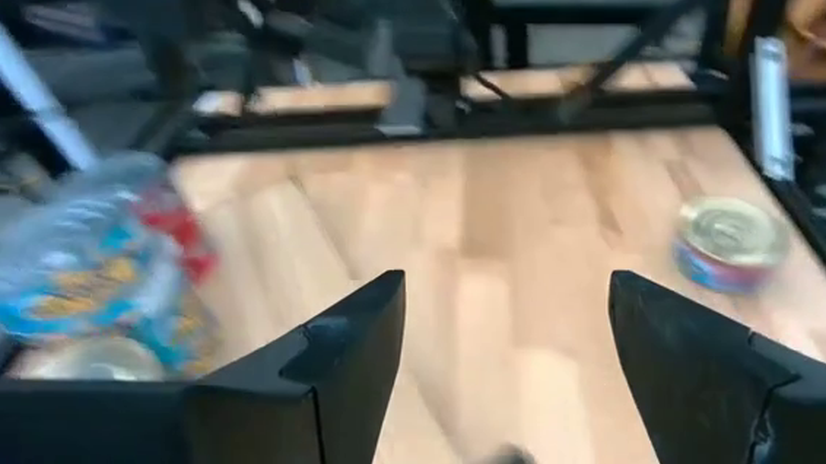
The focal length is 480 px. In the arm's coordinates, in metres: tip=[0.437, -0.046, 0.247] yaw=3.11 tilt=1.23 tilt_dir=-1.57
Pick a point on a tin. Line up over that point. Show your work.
Tin: at (731, 245)
Where the gripper would land: below the image
Gap right in the image ≈ 0.191 m
Gap up in the image ≈ 0.212 m
Image right, in the arm's axes = (cos(yaw), sin(yaw)) = (cos(3.11), sin(3.11)) = (-1.000, 0.032)
Image up, in the arm's axes = (-sin(yaw), cos(yaw)) = (-0.032, -1.000)
Move = gap right · image right + gap up · image up = 0.191 · (-1.000, 0.032) + 0.212 · (-0.032, -1.000) = (-0.198, -0.206) m
Target = tip + move = (0.437, -0.046) + (-0.198, -0.206) = (0.239, -0.252) m
Distance to move = √((-0.198)² + (-0.206)²) = 0.286 m
Already lined up (within 0.02 m)? 0.286 ≥ 0.02, so no
